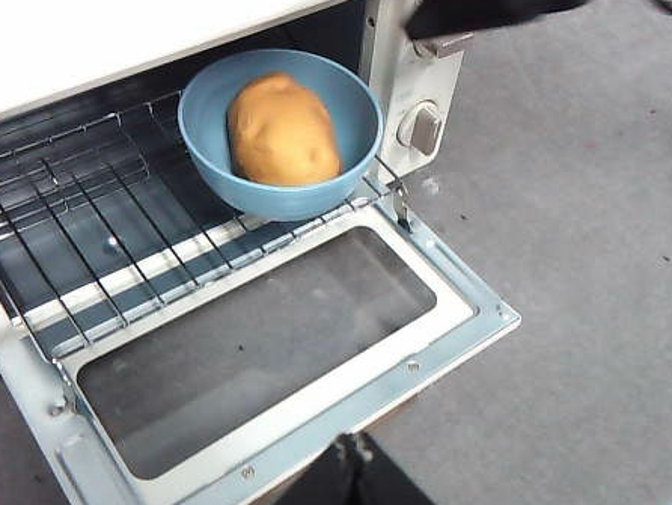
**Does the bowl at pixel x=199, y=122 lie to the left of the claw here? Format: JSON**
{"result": true}

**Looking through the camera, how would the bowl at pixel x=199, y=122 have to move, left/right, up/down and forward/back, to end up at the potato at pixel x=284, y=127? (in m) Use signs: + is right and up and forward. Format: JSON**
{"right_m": 0.053, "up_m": -0.008, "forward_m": -0.021}

